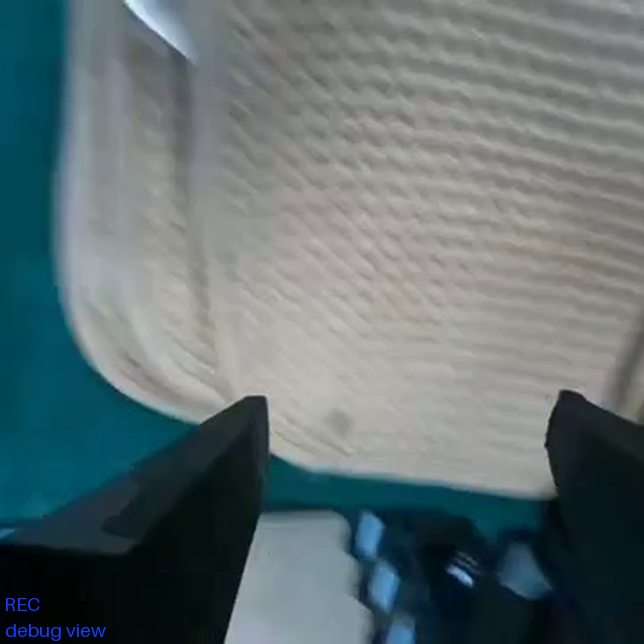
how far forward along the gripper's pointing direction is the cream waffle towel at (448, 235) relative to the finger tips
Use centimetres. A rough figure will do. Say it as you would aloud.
Eight centimetres

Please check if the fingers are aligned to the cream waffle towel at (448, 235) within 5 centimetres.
Yes

